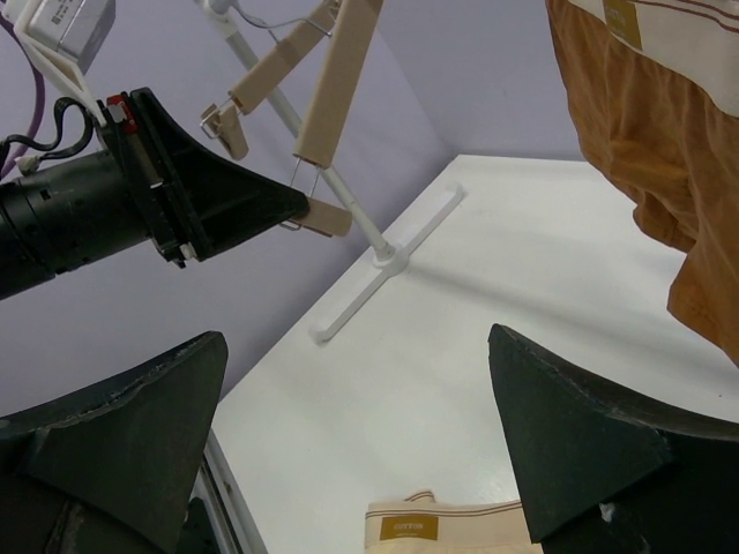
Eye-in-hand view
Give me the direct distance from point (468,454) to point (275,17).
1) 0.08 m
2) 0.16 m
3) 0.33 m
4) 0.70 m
4) 0.70 m
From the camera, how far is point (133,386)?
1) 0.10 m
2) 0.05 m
1) 0.10 m
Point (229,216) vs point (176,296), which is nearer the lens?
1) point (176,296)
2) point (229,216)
2) point (229,216)
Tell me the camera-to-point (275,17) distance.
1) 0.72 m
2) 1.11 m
1) 0.72 m
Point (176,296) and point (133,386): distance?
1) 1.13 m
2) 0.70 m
2) 0.70 m
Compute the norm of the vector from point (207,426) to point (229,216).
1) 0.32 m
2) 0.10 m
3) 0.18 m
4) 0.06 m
3) 0.18 m
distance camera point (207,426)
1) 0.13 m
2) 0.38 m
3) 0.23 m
1) 0.13 m
